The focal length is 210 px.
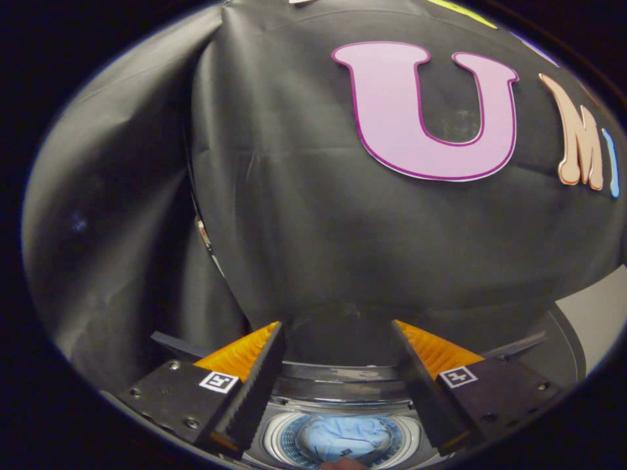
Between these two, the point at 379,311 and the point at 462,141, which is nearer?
the point at 462,141

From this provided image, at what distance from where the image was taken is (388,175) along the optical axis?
272 millimetres

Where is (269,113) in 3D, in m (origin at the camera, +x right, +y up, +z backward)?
(-0.068, 0.198, -0.254)

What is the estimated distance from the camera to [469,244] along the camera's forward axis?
276 millimetres

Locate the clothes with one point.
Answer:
(343, 436)

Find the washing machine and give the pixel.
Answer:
(341,384)

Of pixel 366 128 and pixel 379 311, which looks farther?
pixel 379 311

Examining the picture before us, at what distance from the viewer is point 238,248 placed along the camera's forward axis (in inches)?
13.68

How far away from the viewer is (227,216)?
1.035ft

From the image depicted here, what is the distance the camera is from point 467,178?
23.9 centimetres

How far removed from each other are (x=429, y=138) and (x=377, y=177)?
102 mm

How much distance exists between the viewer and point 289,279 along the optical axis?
377 millimetres

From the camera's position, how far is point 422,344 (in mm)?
94

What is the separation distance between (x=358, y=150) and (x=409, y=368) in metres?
0.28

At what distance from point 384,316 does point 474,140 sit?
0.38 meters

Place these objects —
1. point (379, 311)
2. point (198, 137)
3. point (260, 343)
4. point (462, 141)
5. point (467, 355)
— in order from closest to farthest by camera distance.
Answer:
point (467, 355), point (260, 343), point (462, 141), point (198, 137), point (379, 311)

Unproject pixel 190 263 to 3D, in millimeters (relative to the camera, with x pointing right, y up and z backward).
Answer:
(-214, -53, -324)

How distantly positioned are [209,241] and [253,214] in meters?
0.09

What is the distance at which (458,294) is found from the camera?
1.021 feet
